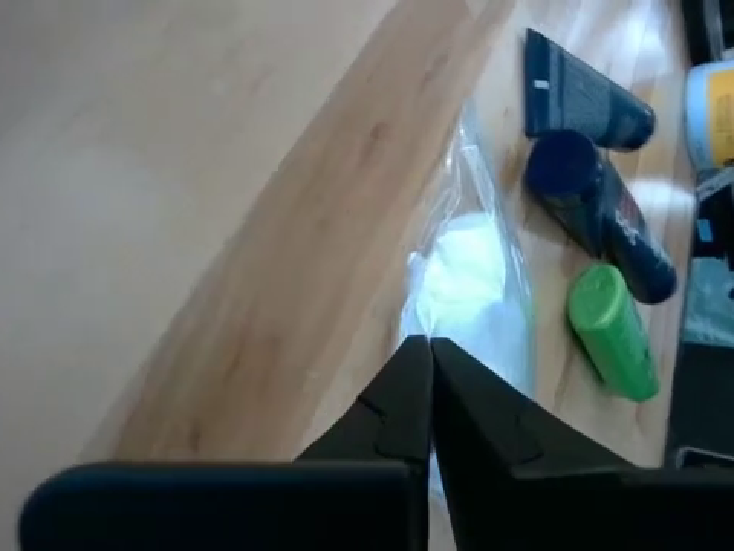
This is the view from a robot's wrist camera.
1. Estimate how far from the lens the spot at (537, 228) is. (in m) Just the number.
0.222
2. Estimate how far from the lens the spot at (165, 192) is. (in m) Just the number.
0.097
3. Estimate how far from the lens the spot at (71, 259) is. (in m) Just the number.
0.085
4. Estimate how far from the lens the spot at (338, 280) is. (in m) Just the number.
0.132
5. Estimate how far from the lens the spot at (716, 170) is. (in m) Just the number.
0.534
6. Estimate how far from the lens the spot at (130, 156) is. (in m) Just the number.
0.092
